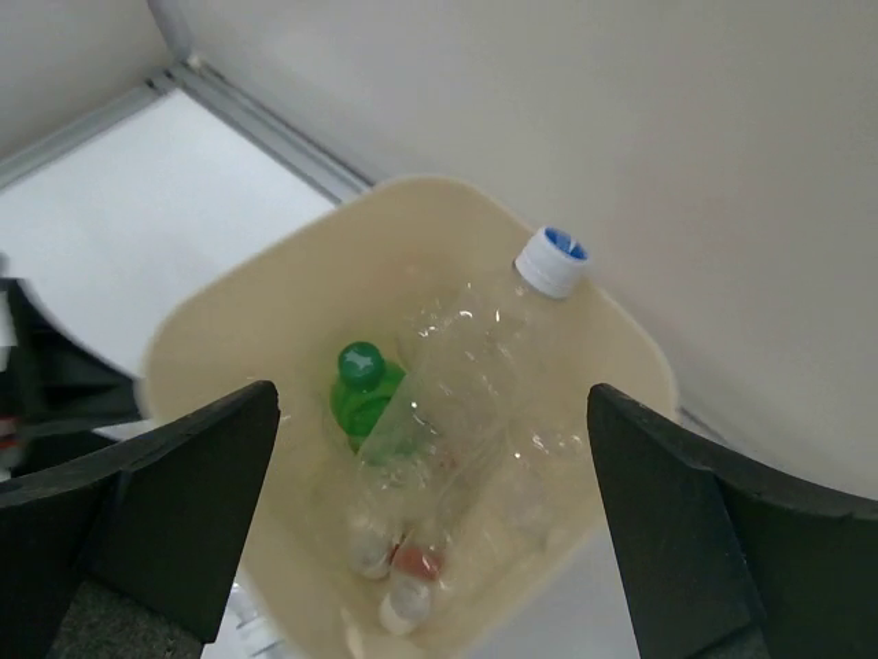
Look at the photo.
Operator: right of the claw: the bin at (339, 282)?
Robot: No.
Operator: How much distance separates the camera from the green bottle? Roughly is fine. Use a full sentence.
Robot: Seen from the camera, the green bottle lies at a depth of 0.36 m.
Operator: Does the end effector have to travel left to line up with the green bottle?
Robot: Yes.
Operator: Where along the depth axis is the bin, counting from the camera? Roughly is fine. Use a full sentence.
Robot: From the viewpoint of this photo, the bin is 0.33 m away.
